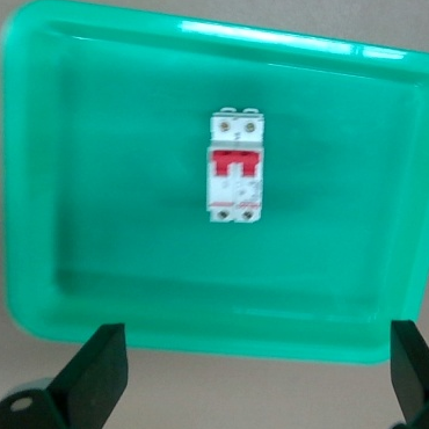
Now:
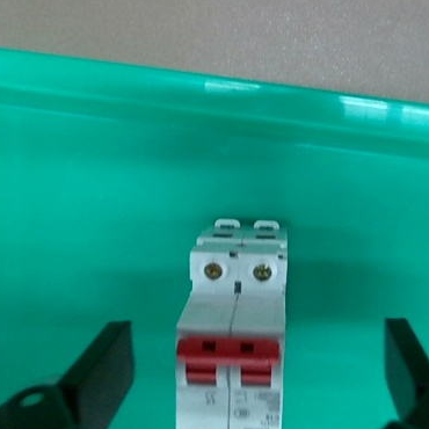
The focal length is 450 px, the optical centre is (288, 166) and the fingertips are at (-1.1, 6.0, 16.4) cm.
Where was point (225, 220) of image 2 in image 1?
[227, 108]
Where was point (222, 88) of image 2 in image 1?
[225, 29]
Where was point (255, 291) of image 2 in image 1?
[247, 138]
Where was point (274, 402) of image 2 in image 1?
[257, 186]
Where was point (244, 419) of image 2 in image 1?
[242, 195]
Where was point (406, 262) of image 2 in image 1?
[331, 133]
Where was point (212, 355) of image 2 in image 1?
[226, 158]
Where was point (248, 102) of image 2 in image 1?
[241, 38]
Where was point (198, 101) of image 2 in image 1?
[213, 36]
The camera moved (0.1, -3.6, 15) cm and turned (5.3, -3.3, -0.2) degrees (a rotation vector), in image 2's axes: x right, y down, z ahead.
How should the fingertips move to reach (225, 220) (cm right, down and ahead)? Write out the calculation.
Match in image 1: (227, 108)
Lens distortion: small
With the camera's turn undone = (227, 108) rotated by (-5.3, 3.3, 0.2) degrees = (254, 150)
Parallax in y = 150 - 220 = -70 px
Pixels from centre = 150 - 166 = -16 px
Depth = (focal length × move down - pixels from centre × move ahead) / parallax = (450 × (-3.6) - (-16) × 15) / (-70) = (-1620 - (-240)) / (-70) = -1380 / (-70) = 19.7 cm
Right of the camera = (x - centre x) × depth / focal length = (225 - 288) × 19.7 / 450 = -2.8 cm
Down from the camera = (y - centre y) × depth / focal length = (220 - 166) × 19.7 / 450 = 2.4 cm
Offset = (right, down, depth) - fingertips = (-2.8, 2.4, 19.7) - (-1.1, 6.0, 16.4) = (-1.7, -3.6, 3.3) cm
Would the fingertips close on that exact spot? no
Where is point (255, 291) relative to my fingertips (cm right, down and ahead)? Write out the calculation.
Match in image 1: (247, 138)
Lens distortion: small
With the camera's turn undone = (247, 138) rotated by (-5.3, 3.3, 0.2) degrees = (273, 180)
Parallax in y = 180 - 291 = -111 px
Pixels from centre = 180 - 166 = 14 px
Depth = (focal length × move down - pixels from centre × move ahead) / parallax = (450 × (-3.6) - 14 × 15) / (-111) = (-1620 - 210) / (-111) = -1830 / (-111) = 16.5 cm
Right of the camera = (x - centre x) × depth / focal length = (255 - 288) × 16.5 / 450 = -1.2 cm
Down from the camera = (y - centre y) × depth / focal length = (291 - 166) × 16.5 / 450 = 4.6 cm
Offset = (right, down, depth) - fingertips = (-1.2, 4.6, 16.5) - (-1.1, 6.0, 16.4) = (-0.1, -1.4, 0.1) cm
Would the fingertips close on that exact spot? maybe
